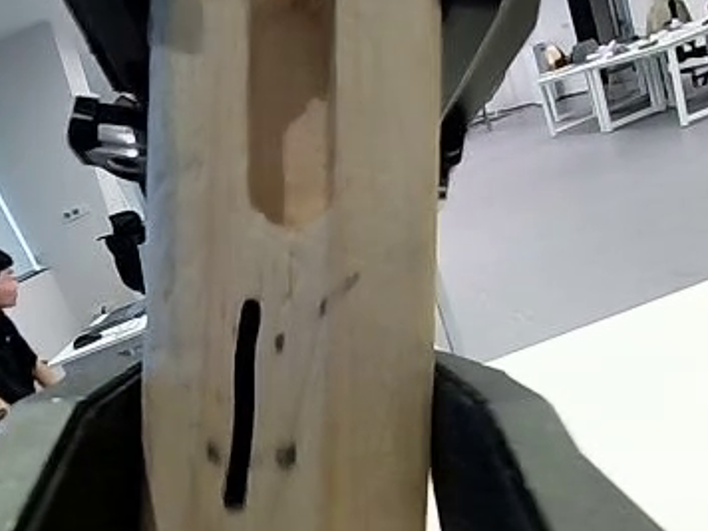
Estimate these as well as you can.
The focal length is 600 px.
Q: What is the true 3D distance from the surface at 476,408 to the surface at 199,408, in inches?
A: 1.4 inches
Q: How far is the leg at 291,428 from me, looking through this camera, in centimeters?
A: 7.6 centimeters
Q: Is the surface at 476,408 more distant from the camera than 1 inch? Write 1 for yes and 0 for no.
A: 1
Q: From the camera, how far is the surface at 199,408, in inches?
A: 3.0 inches
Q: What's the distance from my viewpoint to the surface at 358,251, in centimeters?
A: 7.8 centimeters
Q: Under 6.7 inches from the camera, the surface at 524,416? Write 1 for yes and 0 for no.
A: 1
